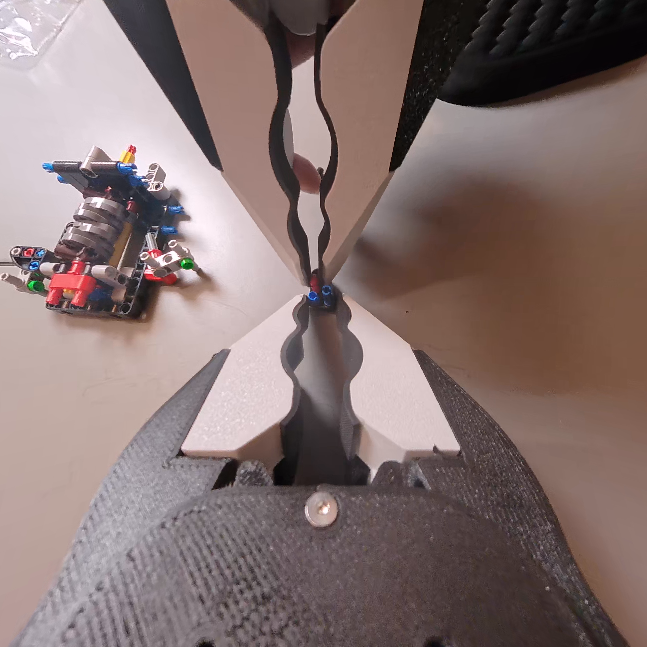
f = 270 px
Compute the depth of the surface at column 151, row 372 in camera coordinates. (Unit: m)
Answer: about 0.155 meters
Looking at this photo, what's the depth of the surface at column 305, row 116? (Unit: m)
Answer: about 0.199 meters
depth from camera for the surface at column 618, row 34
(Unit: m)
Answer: about 0.170 meters
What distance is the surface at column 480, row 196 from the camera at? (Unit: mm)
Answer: about 167 millimeters
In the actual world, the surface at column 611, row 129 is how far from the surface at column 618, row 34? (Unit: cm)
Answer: about 5.8 centimeters
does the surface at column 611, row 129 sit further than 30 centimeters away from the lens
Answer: no
